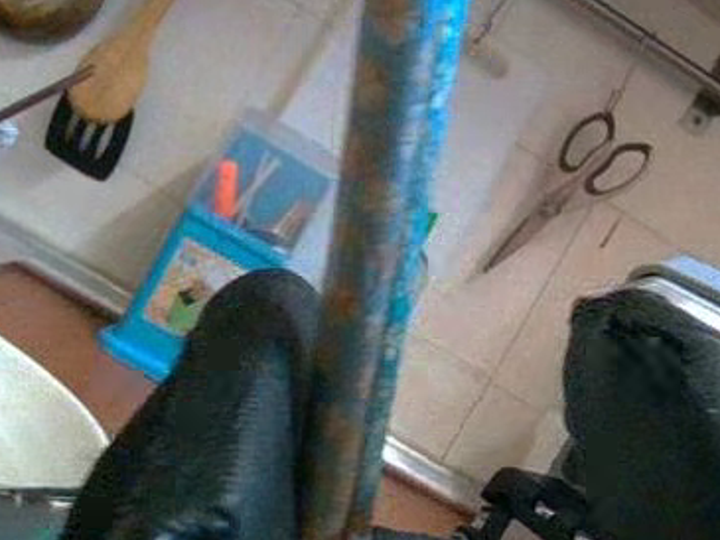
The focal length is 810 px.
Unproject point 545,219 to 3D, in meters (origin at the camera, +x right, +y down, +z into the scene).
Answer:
(0.191, -0.052, 0.816)

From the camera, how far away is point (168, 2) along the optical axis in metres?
0.747

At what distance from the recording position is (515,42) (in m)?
0.783

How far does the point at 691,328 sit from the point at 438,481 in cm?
78.7

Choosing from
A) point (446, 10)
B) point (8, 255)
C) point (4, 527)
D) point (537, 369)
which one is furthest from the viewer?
point (537, 369)

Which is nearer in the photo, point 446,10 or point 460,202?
point 446,10

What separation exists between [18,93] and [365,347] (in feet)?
2.602

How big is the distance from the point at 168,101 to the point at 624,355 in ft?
2.444

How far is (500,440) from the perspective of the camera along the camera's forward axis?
0.856 meters

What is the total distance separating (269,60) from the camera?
2.564 ft

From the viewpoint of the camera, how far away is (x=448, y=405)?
0.844 meters

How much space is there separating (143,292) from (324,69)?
0.284 m

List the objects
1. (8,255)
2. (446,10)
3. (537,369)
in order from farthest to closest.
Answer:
(537,369) > (8,255) > (446,10)

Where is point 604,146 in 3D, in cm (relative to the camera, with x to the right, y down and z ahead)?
(25.2, -12.7, 81.0)

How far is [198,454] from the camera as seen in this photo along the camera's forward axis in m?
0.066

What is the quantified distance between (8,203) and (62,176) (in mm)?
58

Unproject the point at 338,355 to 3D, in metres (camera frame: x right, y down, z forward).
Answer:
(-0.002, 0.009, 0.080)

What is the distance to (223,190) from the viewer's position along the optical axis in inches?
28.49

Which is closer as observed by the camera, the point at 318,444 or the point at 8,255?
the point at 318,444

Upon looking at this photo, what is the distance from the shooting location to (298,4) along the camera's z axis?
0.774m

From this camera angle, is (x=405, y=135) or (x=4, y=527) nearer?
(x=405, y=135)

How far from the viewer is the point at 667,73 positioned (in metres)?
0.804

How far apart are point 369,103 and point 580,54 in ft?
2.552
